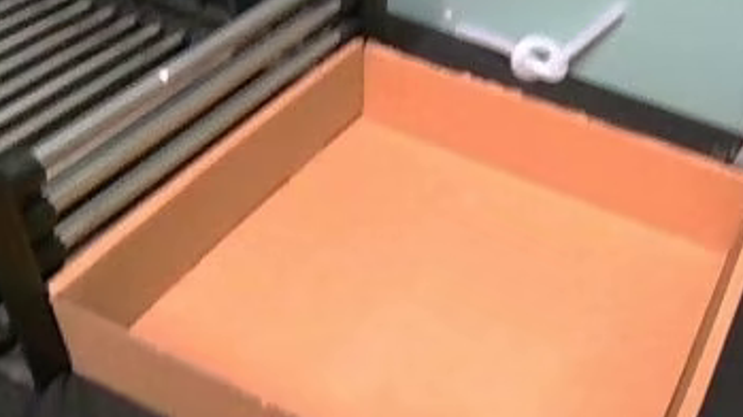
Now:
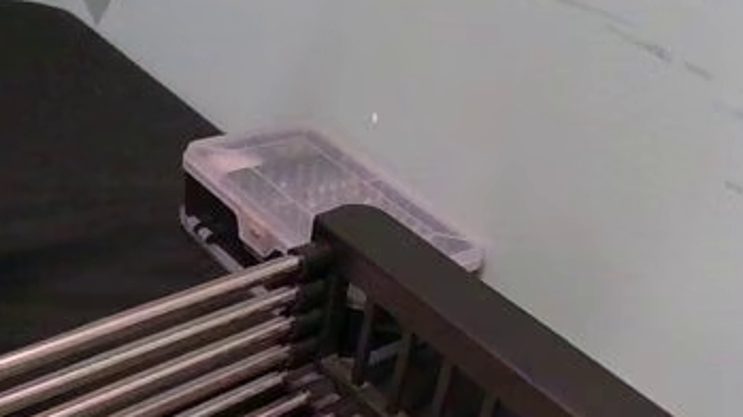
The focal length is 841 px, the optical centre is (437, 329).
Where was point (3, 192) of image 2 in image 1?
out of view
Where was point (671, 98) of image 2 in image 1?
out of view
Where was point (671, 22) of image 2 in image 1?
out of view
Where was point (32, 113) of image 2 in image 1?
out of view
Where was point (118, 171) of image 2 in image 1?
out of view
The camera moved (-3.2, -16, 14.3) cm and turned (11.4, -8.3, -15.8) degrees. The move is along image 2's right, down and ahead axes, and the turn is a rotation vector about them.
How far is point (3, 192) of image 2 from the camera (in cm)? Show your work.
In image 1: out of view, so can't triangulate
Estimated depth ≈ 47.7 cm
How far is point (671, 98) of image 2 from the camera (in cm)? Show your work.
In image 1: out of view, so can't triangulate
Estimated depth ≈ 33.6 cm
